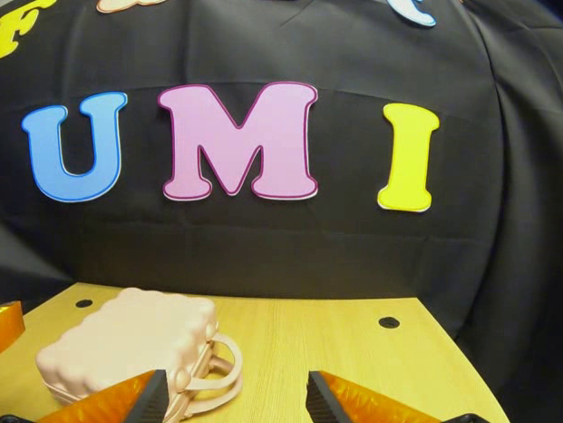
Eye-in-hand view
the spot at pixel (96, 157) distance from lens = 61.8 cm
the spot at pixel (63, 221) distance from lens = 66.3 cm
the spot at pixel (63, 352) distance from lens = 26.6 cm
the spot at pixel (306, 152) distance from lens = 67.0 cm
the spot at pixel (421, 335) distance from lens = 61.3 cm
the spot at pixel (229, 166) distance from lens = 66.1 cm
